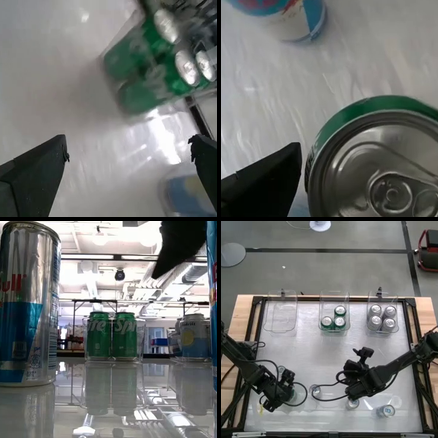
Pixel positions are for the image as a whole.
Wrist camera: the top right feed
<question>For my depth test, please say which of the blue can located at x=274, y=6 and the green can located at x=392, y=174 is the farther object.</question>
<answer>blue can</answer>
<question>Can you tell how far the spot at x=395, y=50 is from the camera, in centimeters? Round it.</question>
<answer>20</answer>
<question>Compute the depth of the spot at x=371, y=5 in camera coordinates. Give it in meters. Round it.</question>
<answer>0.20</answer>
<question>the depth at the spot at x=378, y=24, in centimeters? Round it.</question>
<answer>20</answer>
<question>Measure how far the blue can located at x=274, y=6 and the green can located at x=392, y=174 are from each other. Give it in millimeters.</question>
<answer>114</answer>
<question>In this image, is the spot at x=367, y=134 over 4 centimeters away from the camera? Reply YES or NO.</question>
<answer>YES</answer>
